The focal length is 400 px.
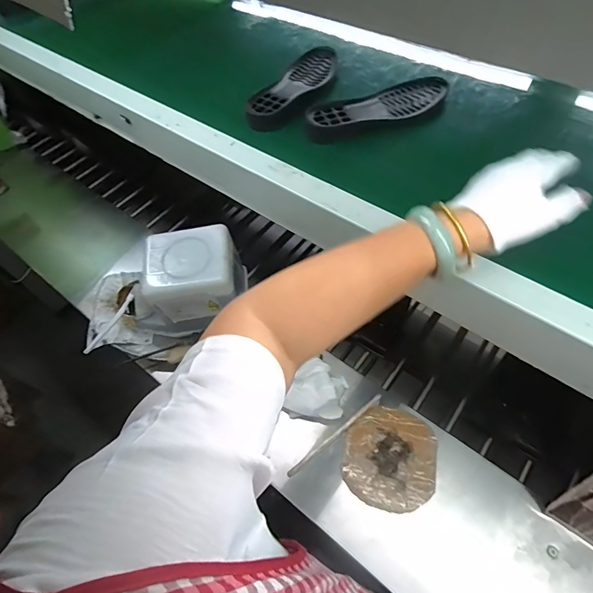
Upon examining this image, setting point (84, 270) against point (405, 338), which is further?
point (84, 270)

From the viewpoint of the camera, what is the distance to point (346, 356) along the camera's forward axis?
786mm

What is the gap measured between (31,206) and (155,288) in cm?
88.8

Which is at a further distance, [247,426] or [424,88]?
[424,88]

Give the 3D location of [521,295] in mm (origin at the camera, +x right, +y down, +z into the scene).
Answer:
(229, -1, 405)

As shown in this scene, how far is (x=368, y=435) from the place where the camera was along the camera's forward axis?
26.00 inches

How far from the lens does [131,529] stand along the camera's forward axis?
0.188 metres

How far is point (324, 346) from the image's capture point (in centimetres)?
36.2

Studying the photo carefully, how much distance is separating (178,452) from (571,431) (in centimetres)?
67.0

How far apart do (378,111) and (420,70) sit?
154 millimetres

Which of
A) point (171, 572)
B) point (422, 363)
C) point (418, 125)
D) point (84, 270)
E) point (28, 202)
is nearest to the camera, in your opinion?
point (171, 572)

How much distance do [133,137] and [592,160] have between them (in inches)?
28.25

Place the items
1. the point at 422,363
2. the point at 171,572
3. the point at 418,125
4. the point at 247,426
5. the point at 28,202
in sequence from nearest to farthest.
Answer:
1. the point at 171,572
2. the point at 247,426
3. the point at 418,125
4. the point at 422,363
5. the point at 28,202

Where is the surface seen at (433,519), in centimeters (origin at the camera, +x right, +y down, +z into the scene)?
(20.4, 33.3, 59.2)

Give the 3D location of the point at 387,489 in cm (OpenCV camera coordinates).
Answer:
(14.1, 29.8, 61.3)

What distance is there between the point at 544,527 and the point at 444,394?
23.6cm

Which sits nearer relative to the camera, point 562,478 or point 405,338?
point 562,478

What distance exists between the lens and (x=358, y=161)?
2.027ft

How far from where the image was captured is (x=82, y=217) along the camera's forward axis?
1.329m

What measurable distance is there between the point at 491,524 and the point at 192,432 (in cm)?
56.0

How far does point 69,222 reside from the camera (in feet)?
4.366

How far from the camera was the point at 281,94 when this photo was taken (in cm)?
62.2

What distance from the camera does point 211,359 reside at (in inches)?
11.36
